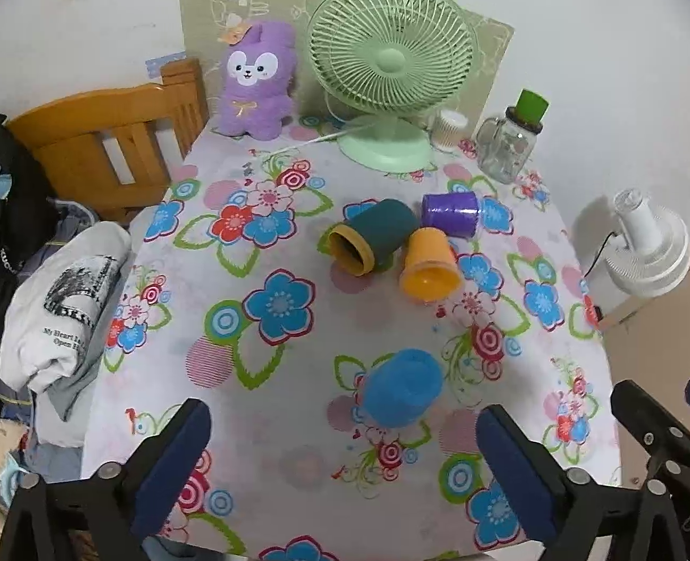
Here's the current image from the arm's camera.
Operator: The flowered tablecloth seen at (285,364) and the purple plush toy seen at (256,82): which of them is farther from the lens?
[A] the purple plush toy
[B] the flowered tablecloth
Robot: A
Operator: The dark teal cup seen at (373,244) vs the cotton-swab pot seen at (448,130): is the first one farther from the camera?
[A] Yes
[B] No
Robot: B
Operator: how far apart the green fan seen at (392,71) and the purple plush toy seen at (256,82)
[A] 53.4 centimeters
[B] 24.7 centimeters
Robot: B
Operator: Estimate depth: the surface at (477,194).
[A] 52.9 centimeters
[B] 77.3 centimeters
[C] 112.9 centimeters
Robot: A
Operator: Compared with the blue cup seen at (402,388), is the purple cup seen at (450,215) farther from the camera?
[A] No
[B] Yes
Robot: B
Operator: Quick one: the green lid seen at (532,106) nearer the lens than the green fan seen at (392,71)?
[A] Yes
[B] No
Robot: B
